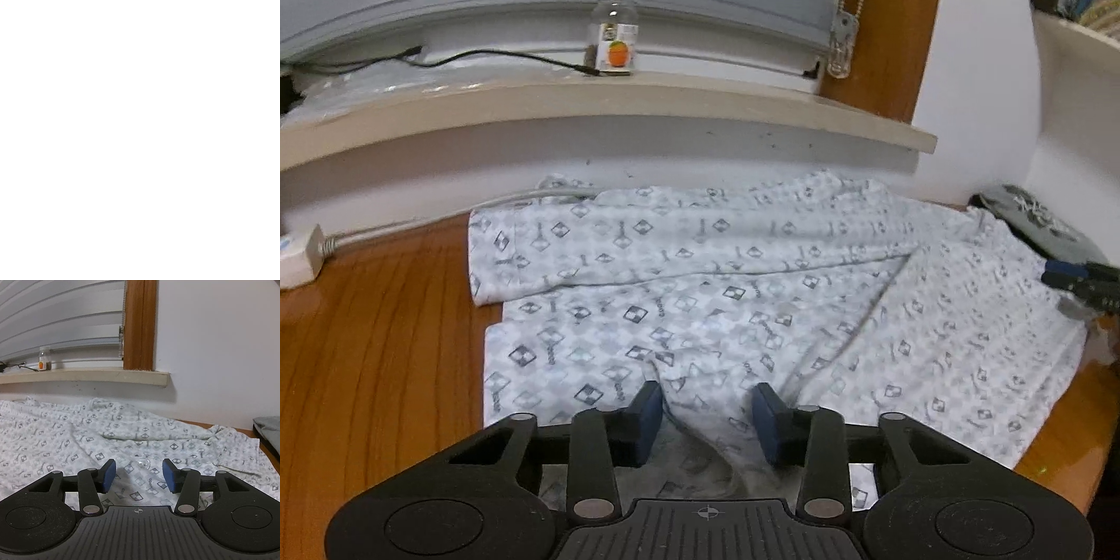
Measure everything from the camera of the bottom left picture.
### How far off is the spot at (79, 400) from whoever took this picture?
About 453 mm from the camera.

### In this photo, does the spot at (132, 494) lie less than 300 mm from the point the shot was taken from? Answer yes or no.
yes

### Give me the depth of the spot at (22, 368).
It's roughly 531 mm from the lens.

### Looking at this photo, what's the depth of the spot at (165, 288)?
293 mm from the camera.

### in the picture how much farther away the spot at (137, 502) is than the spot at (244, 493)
78 mm, approximately.

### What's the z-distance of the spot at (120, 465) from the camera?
Close to 187 mm.

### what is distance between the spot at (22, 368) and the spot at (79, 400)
It comes to 365 mm.

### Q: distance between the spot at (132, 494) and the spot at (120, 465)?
They're about 45 mm apart.

